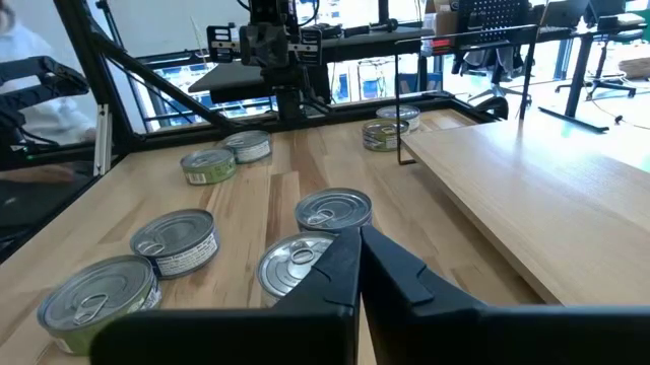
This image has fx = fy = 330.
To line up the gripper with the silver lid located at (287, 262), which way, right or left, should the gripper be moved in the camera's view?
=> left
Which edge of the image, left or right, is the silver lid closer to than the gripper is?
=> left
